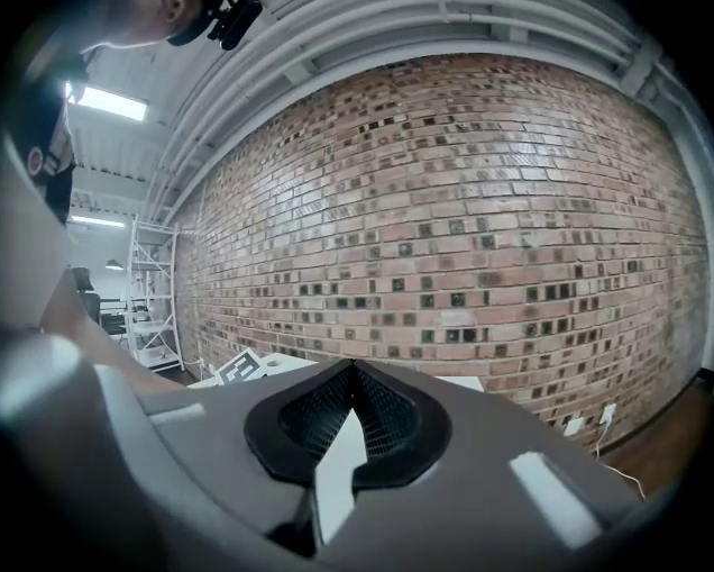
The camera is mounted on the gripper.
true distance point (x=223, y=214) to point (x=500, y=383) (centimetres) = 186.0
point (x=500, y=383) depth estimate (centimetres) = 43.8
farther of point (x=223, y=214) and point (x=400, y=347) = point (x=223, y=214)
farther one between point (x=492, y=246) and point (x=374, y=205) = point (x=374, y=205)
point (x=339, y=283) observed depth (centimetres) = 65.7
